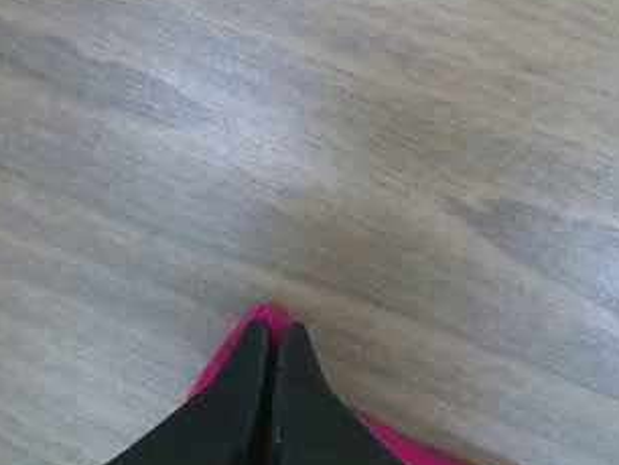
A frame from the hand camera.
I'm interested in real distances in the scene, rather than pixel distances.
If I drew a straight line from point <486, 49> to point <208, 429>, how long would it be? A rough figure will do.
88 mm
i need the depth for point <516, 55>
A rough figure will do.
144 mm
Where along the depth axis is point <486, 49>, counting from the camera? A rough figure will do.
144 mm
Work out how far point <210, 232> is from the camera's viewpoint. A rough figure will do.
153 mm
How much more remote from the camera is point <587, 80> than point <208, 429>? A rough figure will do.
51 mm
